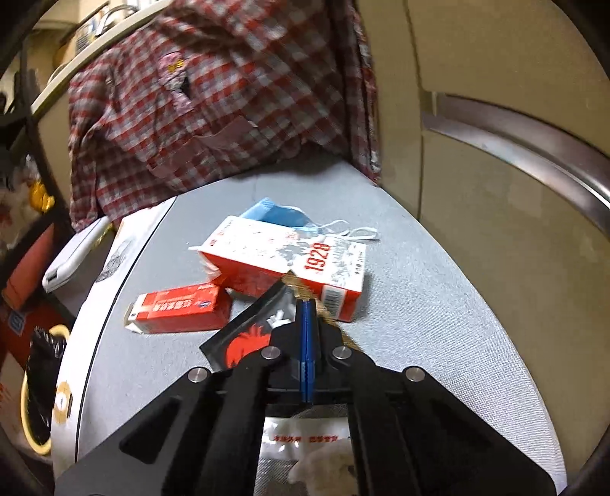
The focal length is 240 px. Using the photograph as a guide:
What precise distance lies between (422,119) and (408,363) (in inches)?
8.04

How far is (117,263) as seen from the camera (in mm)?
290

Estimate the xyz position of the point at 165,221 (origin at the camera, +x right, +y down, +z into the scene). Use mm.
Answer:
(-260, -53, 380)

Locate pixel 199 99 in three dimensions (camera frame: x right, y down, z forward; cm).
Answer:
(-19.6, -28.1, 33.7)

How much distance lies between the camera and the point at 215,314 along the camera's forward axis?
0.557 feet

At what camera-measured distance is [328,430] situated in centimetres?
10.8

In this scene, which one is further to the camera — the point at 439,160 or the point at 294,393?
the point at 439,160

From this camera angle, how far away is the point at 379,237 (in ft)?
0.76

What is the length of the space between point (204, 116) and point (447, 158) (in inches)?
16.65

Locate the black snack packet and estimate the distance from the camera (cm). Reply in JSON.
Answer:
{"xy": [248, 332], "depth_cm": 13.7}

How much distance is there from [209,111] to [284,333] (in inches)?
16.49

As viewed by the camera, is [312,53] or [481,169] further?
[312,53]

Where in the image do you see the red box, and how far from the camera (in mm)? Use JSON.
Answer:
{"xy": [178, 311], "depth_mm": 172}

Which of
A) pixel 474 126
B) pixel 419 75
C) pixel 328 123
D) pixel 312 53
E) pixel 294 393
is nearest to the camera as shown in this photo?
pixel 294 393

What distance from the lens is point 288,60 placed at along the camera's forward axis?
0.746 ft

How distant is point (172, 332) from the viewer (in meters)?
0.18

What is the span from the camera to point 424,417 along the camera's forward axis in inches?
1.76

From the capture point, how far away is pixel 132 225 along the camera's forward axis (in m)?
0.39

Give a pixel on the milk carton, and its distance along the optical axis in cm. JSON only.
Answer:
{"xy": [289, 260], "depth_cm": 16.0}

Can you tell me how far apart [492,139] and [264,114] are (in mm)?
346
